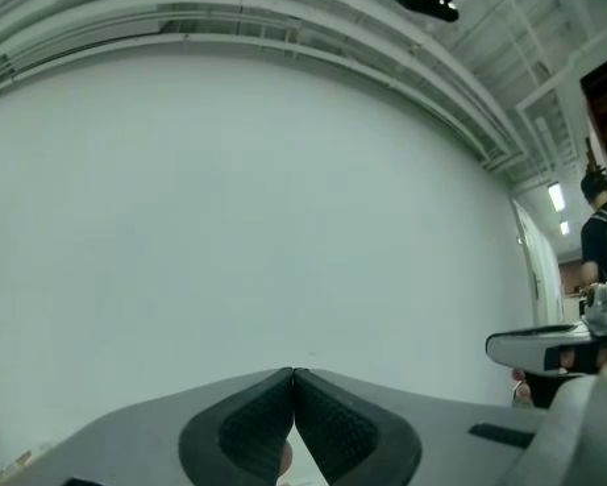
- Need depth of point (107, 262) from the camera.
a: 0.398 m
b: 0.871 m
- a
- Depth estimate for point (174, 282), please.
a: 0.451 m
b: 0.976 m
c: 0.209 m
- a
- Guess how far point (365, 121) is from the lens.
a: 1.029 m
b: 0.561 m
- a
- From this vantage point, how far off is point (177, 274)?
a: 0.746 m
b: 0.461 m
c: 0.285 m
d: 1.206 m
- b
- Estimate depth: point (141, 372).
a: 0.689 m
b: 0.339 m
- b
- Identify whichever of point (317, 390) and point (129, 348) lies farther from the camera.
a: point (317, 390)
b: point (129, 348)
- b
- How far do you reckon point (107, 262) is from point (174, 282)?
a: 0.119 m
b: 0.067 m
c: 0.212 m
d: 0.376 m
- c
